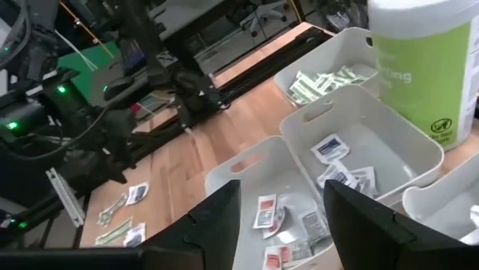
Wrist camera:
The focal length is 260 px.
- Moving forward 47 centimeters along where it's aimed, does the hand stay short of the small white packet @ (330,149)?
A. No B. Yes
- A
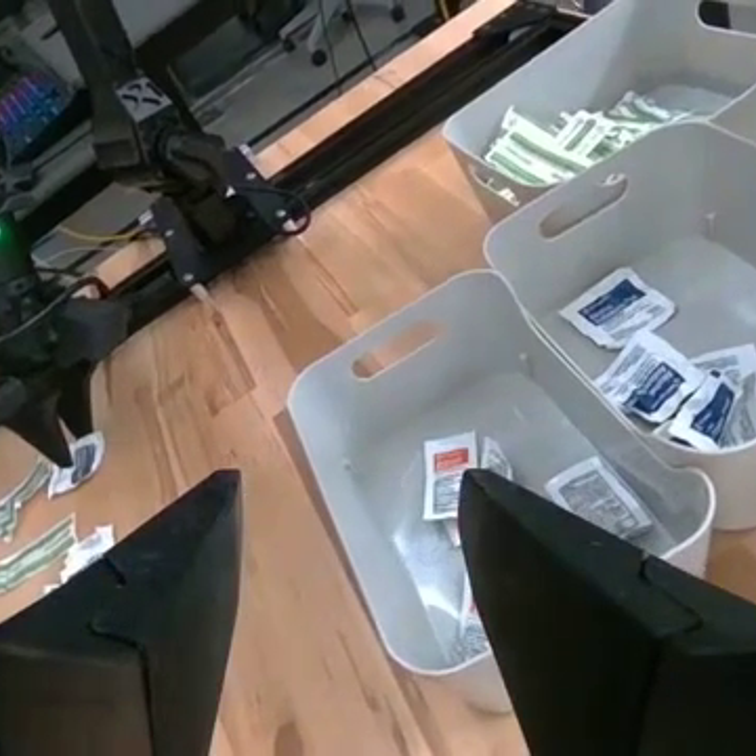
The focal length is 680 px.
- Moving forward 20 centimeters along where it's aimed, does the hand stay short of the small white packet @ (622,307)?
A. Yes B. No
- A
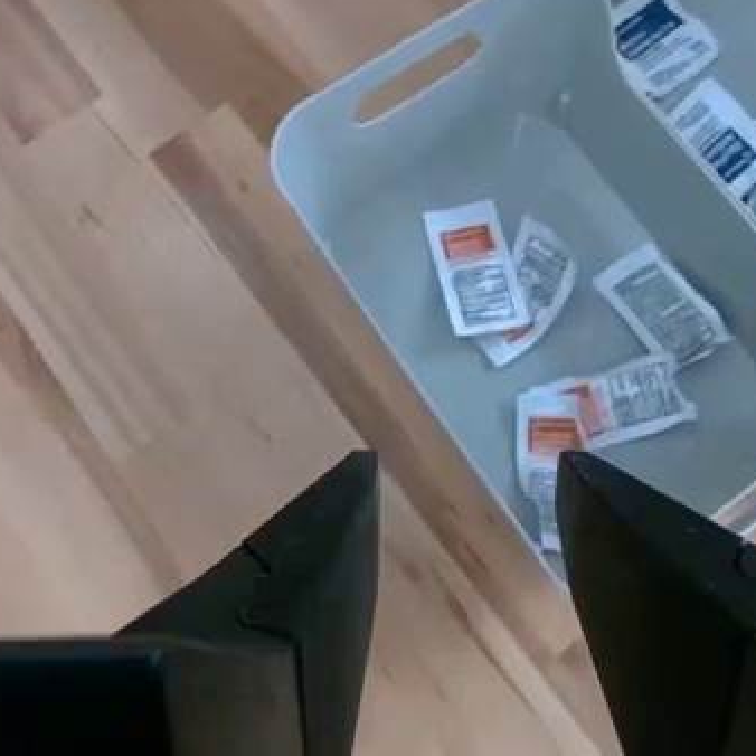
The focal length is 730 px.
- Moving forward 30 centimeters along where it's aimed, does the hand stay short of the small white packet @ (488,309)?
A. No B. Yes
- A
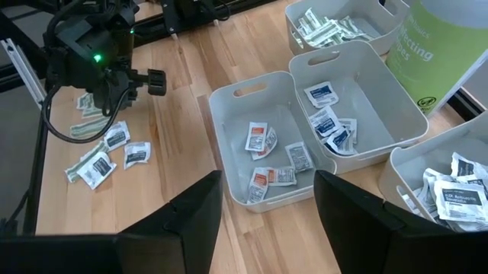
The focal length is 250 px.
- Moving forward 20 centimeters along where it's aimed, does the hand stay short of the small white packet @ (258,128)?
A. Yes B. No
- A
